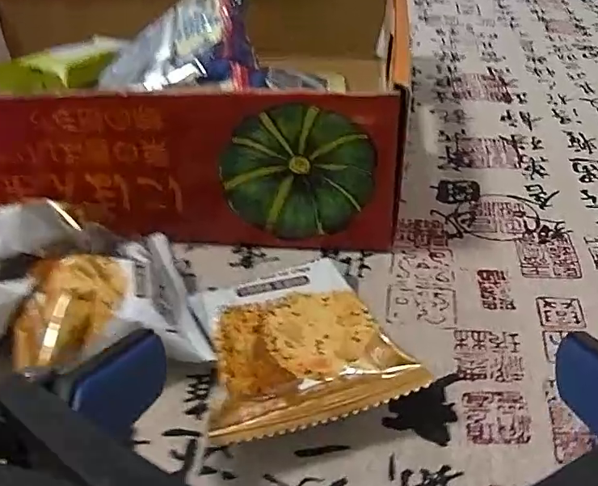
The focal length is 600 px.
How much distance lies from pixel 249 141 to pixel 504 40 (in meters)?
0.333

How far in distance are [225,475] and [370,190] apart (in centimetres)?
11.5

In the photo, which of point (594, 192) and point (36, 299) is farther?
point (594, 192)

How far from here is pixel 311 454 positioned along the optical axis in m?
0.168

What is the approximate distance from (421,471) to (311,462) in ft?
0.103

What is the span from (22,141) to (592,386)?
221 millimetres

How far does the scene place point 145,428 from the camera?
0.584ft

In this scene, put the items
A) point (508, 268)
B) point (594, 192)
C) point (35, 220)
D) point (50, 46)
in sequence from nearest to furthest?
1. point (35, 220)
2. point (508, 268)
3. point (594, 192)
4. point (50, 46)

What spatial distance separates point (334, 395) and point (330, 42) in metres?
0.310

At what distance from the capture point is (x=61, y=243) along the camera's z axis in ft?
0.646

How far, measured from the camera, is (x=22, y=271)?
0.195 meters

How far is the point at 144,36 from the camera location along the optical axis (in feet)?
0.989

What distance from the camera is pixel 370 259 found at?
0.238 metres

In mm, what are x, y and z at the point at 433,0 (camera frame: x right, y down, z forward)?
(133, -245, 563)

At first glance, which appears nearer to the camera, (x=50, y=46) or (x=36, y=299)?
(x=36, y=299)

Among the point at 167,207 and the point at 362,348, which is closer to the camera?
the point at 362,348

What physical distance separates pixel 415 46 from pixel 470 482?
0.368 meters

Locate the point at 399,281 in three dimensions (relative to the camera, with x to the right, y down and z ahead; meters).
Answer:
(0.038, 0.015, 0.228)

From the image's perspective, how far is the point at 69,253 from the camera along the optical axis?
7.73 inches

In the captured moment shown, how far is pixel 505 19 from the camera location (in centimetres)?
50.9

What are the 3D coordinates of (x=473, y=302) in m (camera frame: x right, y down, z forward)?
(0.064, 0.022, 0.216)

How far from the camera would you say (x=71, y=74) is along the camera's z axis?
1.017ft

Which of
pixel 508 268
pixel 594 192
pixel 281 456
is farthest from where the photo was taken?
pixel 594 192
